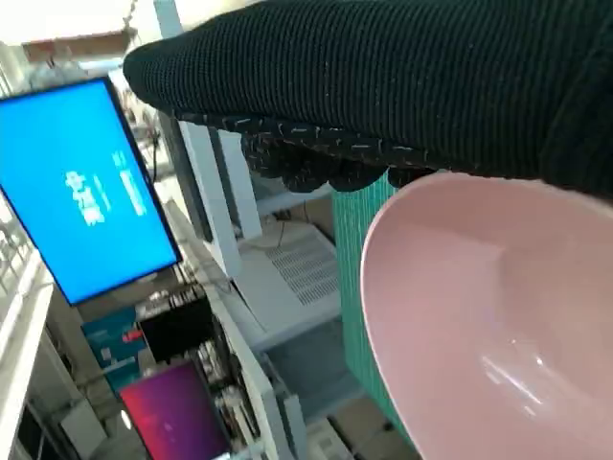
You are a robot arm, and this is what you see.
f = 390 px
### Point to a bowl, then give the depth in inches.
x=488, y=326, 7.0 inches

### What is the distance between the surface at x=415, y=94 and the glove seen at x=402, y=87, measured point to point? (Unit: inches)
~0.1 inches.

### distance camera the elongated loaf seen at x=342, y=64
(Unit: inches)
Elongated loaf not visible.

